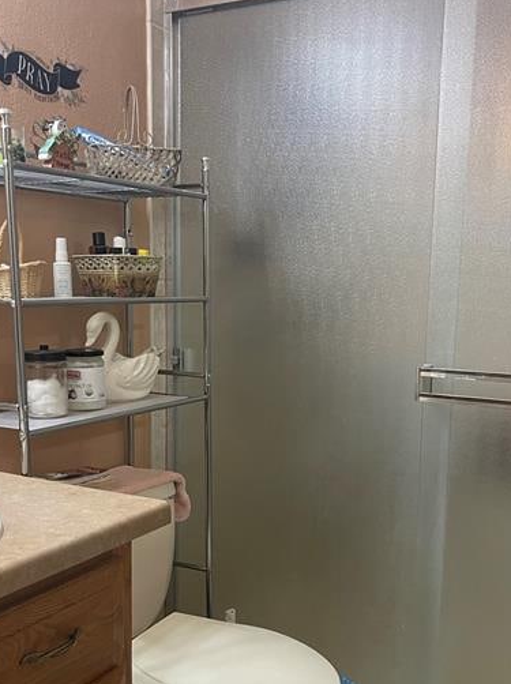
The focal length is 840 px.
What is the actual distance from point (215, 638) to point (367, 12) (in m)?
1.38

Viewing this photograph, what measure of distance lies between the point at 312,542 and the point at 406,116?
1007 millimetres

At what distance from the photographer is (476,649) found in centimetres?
182

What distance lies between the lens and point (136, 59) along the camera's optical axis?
6.73 feet

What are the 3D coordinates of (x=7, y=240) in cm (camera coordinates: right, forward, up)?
(-47, 163, 19)

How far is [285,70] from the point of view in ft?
6.59

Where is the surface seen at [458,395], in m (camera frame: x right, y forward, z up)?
(0.44, 1.81, -0.12)

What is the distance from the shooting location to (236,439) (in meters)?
2.11

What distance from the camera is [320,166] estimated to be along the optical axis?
1.97 m

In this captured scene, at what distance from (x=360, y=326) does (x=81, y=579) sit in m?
1.02

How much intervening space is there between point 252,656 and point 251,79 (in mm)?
1312

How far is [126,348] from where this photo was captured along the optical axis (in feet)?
6.76

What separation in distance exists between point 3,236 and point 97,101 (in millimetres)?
478

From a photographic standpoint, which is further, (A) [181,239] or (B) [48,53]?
(A) [181,239]

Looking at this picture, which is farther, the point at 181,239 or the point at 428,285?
the point at 181,239

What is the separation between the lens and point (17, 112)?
1.73 m

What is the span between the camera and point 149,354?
1.88 meters

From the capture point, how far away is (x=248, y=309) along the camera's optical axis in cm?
208

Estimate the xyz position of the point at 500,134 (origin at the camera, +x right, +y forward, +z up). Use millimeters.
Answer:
(501, 1741, 422)

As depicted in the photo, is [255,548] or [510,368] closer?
[510,368]

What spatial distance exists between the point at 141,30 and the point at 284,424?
3.25ft
